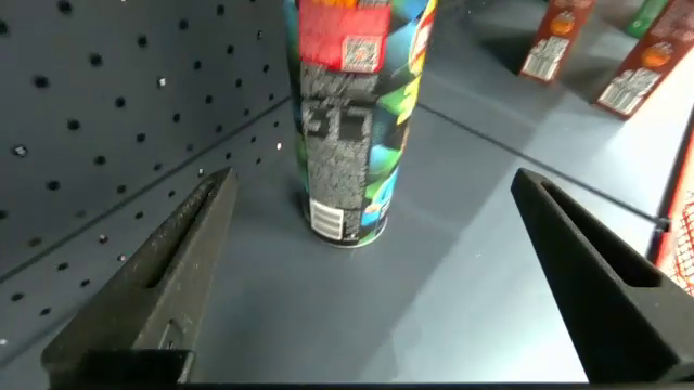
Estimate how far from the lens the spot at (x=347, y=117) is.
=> Roughly 0.161 metres.
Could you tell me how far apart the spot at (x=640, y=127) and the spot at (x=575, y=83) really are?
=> Around 0.080 metres.
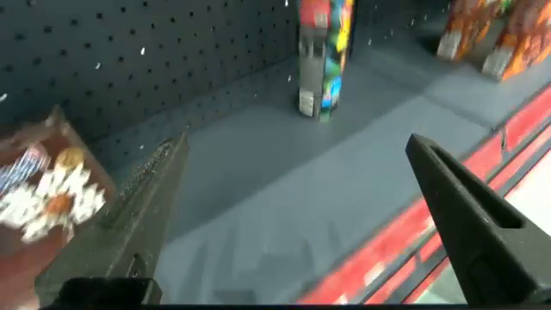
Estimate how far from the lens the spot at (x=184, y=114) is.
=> Roughly 0.391 metres.
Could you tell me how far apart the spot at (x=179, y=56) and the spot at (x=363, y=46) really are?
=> Around 0.361 metres.
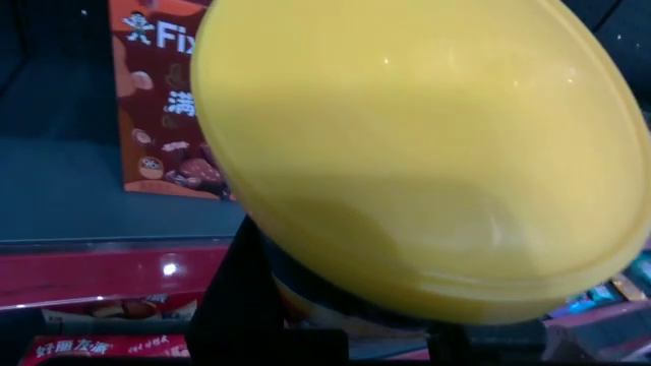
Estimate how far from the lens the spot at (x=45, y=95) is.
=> Roughly 0.361 metres.
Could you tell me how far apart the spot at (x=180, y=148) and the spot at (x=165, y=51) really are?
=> Around 0.080 metres.
